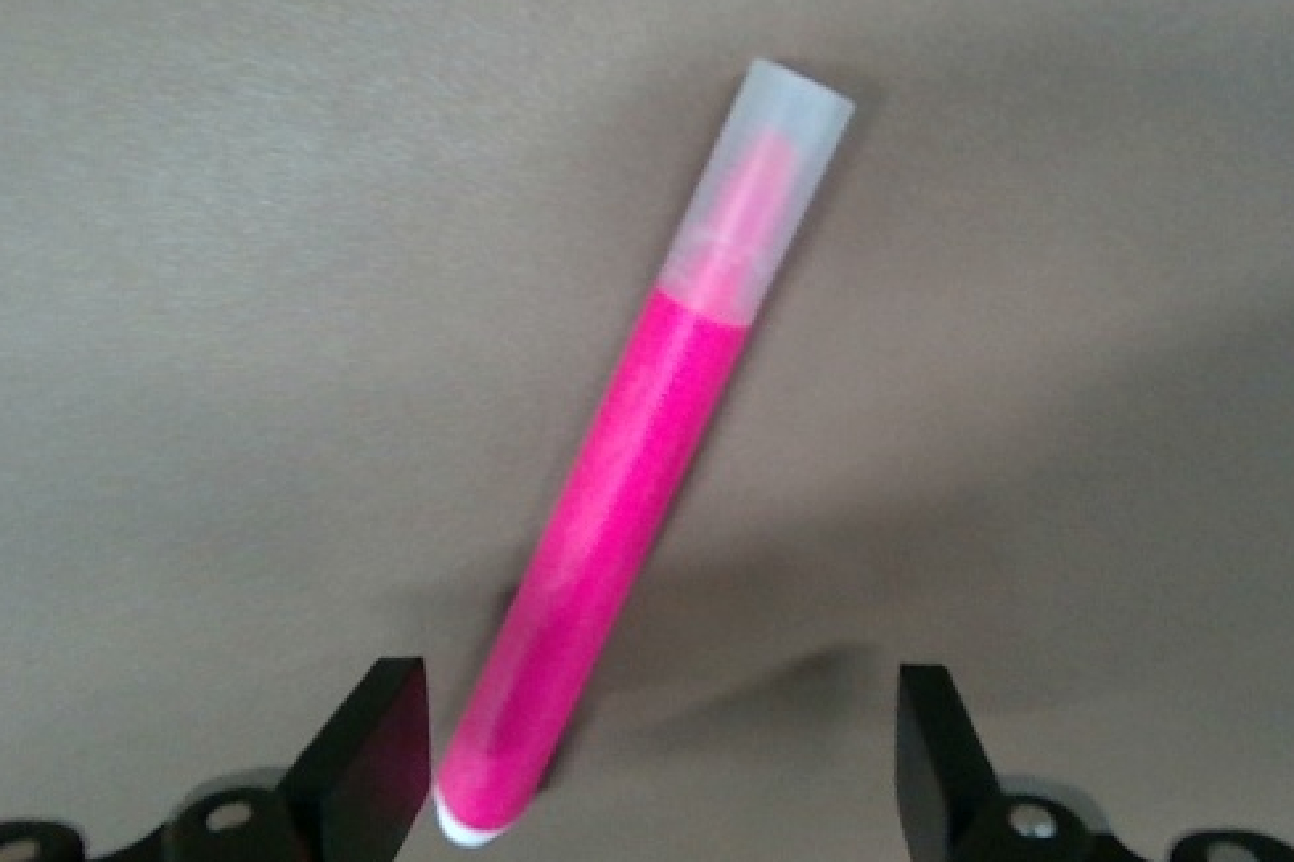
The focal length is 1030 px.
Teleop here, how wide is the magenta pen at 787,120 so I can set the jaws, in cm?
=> around 1.5 centimeters
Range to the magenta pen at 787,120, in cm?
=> around 14.4 centimeters
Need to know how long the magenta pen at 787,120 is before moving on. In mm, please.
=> around 132 millimeters
